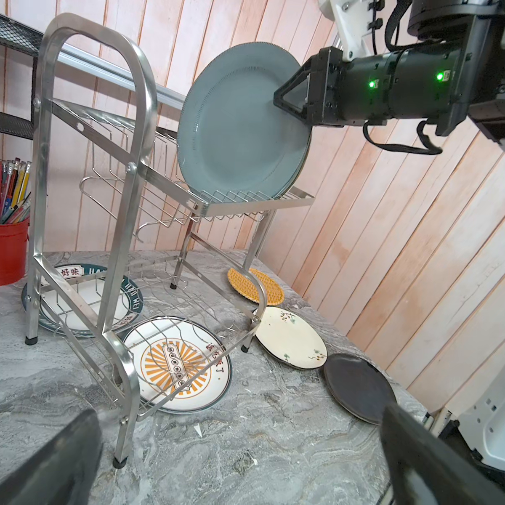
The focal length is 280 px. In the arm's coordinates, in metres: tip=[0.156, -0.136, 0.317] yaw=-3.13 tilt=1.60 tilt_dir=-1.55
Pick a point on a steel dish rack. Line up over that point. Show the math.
Steel dish rack: pixel (145, 87)
Going straight down, the gripper lands: below the image
Offset right in the image ≈ -0.104 m
Offset up in the image ≈ 0.198 m
Image right, in the arm's axes = (cos(yaw), sin(yaw)) = (cos(-3.13), sin(-3.13)) = (-1.000, -0.012)
Image up, in the arm's axes = (-sin(yaw), cos(yaw)) = (0.012, -1.000)
Move = offset right × image right + offset up × image up = -0.104 × (-1.000, -0.012) + 0.198 × (0.012, -1.000) = (0.106, -0.197) m
Goal = tip + move = (0.156, -0.136) + (0.106, -0.197) = (0.262, -0.333) m
Distance to move = √(0.106² + (-0.197)²) = 0.224 m
Already lined up (within 0.02 m)? 0.224 ≥ 0.02, so no
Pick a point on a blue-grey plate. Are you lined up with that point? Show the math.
Blue-grey plate: pixel (238, 131)
Going straight down, the gripper lands: below the image
Offset right in the image ≈ -0.020 m
Offset up in the image ≈ 0.339 m
Image right, in the arm's axes = (cos(yaw), sin(yaw)) = (cos(-3.13), sin(-3.13)) = (-1.000, -0.012)
Image up, in the arm's axes = (-sin(yaw), cos(yaw)) = (0.012, -1.000)
Move = offset right × image right + offset up × image up = -0.020 × (-1.000, -0.012) + 0.339 × (0.012, -1.000) = (0.024, -0.339) m
Goal = tip + move = (0.156, -0.136) + (0.024, -0.339) = (0.180, -0.475) m
Distance to move = √(0.024² + (-0.339)²) = 0.340 m
Lined up (within 0.02 m)? 0.340 ≥ 0.02, so no
